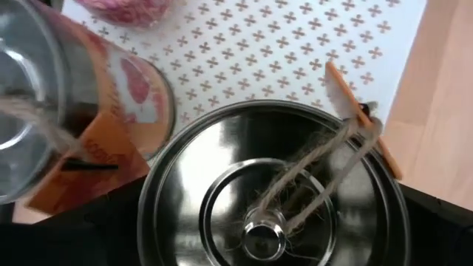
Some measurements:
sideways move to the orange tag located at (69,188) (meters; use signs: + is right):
-0.07
